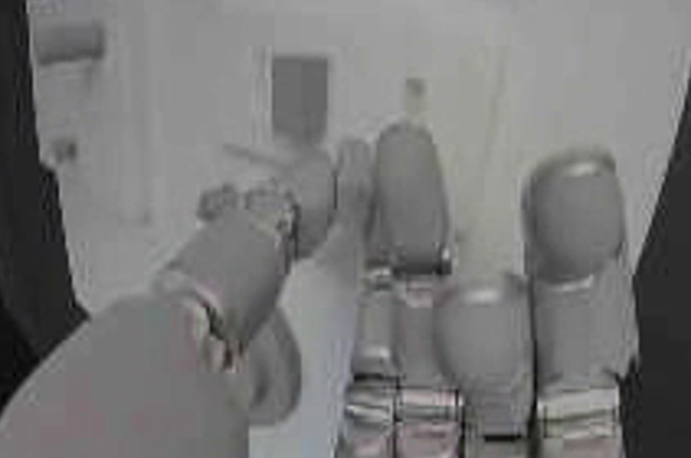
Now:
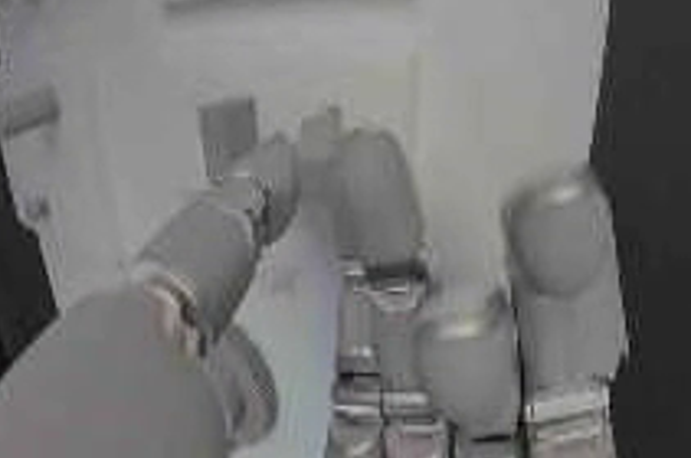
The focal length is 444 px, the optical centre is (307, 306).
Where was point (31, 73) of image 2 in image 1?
[77, 6]
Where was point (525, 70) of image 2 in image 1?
[612, 82]
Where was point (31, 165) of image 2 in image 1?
[63, 101]
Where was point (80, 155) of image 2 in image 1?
[122, 96]
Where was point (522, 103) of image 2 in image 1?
[605, 113]
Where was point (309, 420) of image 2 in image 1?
[333, 409]
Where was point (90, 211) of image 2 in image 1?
[123, 156]
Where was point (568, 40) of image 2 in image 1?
[656, 61]
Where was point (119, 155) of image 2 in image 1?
[164, 102]
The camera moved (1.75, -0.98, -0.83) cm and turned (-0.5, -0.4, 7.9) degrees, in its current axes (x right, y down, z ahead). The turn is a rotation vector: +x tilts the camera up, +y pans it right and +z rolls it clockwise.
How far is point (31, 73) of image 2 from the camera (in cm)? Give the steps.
In image 1: (77, 6)
Lens distortion: too large to triangulate
Depth: about 22.1 cm
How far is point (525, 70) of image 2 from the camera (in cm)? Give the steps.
In image 1: (612, 82)
Lens distortion: too large to triangulate
Depth: about 10.7 cm
